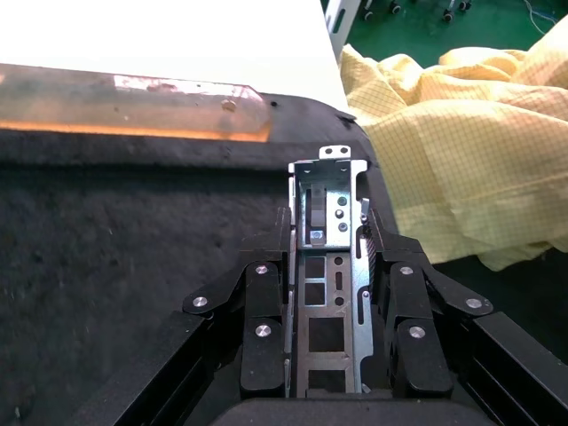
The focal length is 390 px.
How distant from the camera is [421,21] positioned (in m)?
1.900

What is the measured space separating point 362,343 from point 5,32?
0.287 m

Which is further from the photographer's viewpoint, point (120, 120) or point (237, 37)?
point (237, 37)

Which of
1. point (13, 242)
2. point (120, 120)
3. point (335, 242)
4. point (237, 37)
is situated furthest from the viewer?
point (237, 37)

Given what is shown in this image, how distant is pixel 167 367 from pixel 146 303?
0.353ft

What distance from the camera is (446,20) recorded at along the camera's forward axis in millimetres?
1955

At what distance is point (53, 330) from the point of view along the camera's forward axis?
166 millimetres

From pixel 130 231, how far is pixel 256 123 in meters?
0.099

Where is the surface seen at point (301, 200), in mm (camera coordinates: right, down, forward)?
(7, -5, 158)

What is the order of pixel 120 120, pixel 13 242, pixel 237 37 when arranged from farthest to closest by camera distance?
pixel 237 37 → pixel 120 120 → pixel 13 242

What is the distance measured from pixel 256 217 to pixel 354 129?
11.1 centimetres

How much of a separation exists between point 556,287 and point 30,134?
0.429 m

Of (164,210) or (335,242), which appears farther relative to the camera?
(164,210)

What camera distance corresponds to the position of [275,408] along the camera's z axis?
62mm

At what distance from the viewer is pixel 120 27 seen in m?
0.286

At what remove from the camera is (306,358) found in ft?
0.426

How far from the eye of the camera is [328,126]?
27.1cm

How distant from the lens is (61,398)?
0.155m

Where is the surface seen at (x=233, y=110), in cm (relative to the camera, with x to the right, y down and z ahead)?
(-3.1, -6.4, 24.3)

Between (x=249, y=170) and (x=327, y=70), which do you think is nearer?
(x=249, y=170)

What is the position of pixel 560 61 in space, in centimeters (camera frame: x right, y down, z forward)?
(26.2, -14.4, 34.9)

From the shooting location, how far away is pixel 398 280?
0.102 metres

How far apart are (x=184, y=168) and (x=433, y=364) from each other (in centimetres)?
17.3
